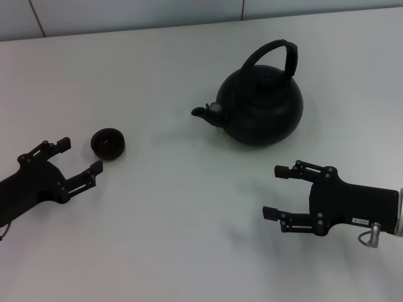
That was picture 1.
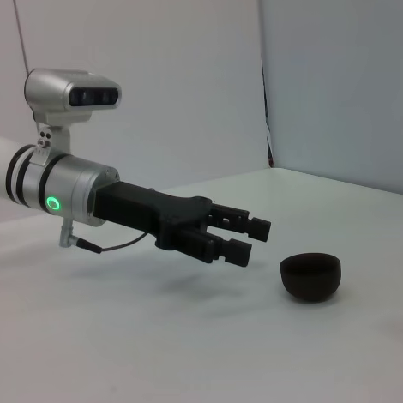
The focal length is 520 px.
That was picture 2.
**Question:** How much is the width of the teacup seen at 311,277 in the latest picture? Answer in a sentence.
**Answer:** The real width of the teacup seen at 311,277 in the latest picture is roughly 49 mm.

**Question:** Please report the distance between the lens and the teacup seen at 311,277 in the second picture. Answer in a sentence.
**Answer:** Measured from the camera, the teacup seen at 311,277 in the second picture is 420 mm away.

